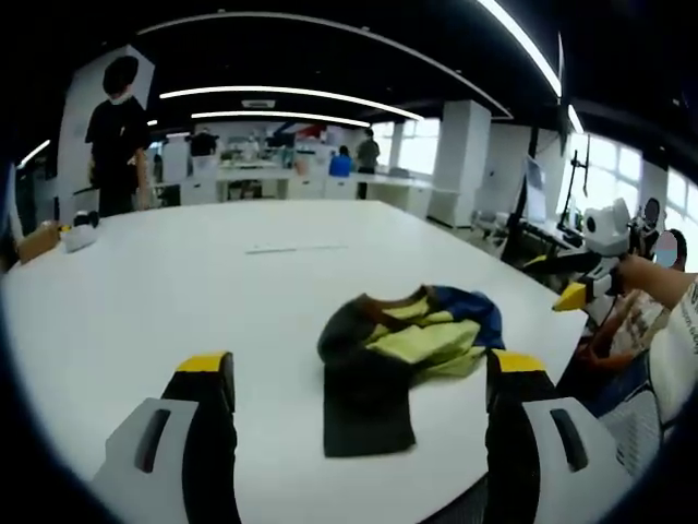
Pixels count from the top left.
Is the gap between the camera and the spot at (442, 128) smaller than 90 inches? nope
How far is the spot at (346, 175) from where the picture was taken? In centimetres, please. 259.4 centimetres
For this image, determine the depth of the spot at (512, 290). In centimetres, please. 48.8 centimetres
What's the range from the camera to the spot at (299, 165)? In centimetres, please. 237.5 centimetres
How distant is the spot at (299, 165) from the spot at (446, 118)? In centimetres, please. 315.7 centimetres
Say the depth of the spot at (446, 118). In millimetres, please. 3648 millimetres
